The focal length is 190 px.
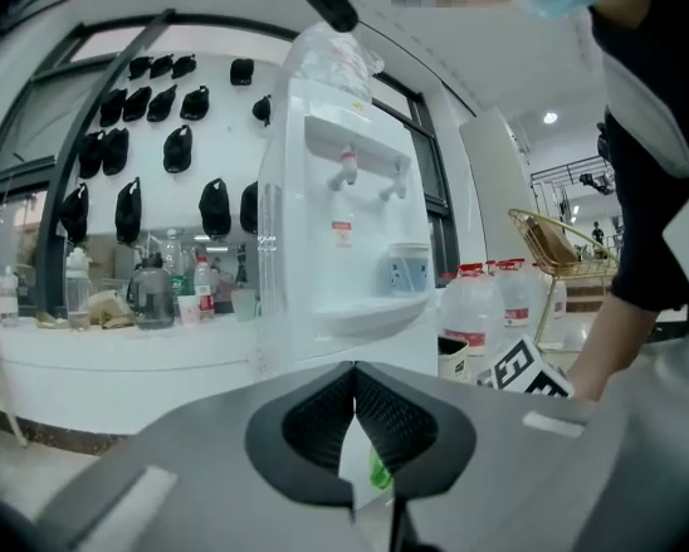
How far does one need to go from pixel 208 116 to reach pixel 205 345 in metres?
1.095

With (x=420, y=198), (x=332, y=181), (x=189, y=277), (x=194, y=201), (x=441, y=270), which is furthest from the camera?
(x=441, y=270)

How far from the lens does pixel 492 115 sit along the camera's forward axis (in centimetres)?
103.4

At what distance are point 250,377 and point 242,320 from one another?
7.36 inches

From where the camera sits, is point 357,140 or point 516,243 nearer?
point 357,140

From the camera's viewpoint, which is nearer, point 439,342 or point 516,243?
point 439,342

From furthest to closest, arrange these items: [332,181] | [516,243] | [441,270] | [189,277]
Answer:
[441,270], [516,243], [189,277], [332,181]

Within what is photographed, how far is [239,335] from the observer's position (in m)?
0.468

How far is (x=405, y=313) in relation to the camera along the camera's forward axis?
0.293 metres

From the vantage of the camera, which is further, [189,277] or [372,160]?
[189,277]

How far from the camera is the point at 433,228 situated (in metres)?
1.578

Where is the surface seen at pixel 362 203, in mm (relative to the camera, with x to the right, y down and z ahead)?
(31, -128, 316)

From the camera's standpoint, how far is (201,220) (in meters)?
0.704

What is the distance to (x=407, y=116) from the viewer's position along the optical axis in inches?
61.30

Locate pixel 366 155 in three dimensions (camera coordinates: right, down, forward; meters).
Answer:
(0.039, -0.223, 0.310)

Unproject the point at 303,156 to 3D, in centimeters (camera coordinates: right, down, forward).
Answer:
(-5.7, -16.2, 22.8)

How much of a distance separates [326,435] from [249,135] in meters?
1.184

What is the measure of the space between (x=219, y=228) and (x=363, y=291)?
0.719 m

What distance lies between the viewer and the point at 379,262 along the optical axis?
324 millimetres

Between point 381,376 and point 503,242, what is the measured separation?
1.650m

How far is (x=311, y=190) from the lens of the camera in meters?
0.265

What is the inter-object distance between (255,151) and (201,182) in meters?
0.312

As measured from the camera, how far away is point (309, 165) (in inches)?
10.38
